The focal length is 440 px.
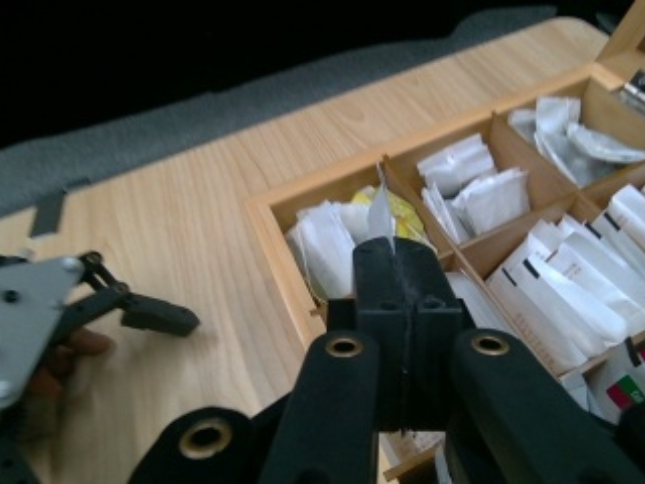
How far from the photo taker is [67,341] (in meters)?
0.262

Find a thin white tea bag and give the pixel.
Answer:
(383, 212)

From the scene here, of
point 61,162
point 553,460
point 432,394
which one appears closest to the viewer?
point 553,460

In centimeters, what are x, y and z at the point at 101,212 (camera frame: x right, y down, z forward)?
(-17.2, -2.3, 35.5)

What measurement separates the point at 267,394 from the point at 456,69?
32.1cm

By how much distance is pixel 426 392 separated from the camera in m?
0.081

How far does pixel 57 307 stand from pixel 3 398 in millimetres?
35

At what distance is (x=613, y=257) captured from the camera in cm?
18.4

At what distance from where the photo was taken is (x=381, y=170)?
23.8 centimetres

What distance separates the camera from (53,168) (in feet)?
3.734

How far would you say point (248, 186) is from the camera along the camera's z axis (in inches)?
13.62

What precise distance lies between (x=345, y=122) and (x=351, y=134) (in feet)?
0.056

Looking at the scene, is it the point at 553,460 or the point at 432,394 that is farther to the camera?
the point at 432,394

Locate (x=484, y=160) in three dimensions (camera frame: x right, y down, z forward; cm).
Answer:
(9.2, -4.6, 24.2)

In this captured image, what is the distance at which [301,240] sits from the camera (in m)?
0.224

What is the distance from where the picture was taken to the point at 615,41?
246 millimetres

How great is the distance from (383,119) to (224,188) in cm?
14.3
